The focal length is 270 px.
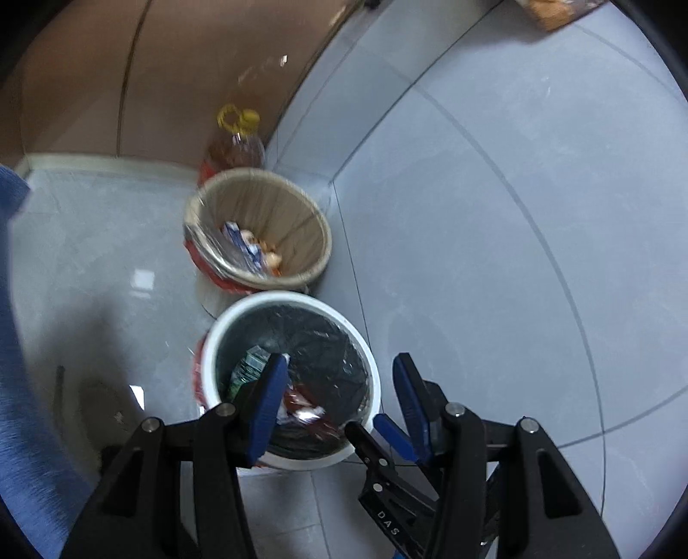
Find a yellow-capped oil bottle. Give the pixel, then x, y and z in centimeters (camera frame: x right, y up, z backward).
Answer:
(237, 146), at (-24.4, 33.8, -52.4)

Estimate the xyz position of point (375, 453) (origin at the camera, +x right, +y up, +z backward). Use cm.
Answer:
(2.7, -12.7, -17.5)

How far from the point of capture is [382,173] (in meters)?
0.443

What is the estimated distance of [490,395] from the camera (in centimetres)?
23.7

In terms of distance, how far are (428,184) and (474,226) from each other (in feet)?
0.359

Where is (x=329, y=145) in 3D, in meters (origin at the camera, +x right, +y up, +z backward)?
(-0.024, 0.307, -0.503)

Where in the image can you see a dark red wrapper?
(301, 398)

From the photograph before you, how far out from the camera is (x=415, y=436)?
0.263 feet

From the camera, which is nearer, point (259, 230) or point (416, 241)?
point (416, 241)

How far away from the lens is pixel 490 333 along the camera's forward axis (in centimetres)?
25.1

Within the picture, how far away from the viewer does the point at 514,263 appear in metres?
0.234

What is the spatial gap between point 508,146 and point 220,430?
364 millimetres

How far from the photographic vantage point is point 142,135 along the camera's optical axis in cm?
48.2

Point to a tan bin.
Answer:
[318, 232]

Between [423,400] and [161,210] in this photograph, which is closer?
[423,400]

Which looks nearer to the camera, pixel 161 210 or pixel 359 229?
pixel 359 229

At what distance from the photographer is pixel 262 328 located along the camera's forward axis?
40.0 cm

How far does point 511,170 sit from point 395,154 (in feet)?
0.755

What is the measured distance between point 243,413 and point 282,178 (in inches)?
21.55

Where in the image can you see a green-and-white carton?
(247, 368)

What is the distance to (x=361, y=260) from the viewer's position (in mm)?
470

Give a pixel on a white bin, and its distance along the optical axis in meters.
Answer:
[224, 327], 0.306 meters
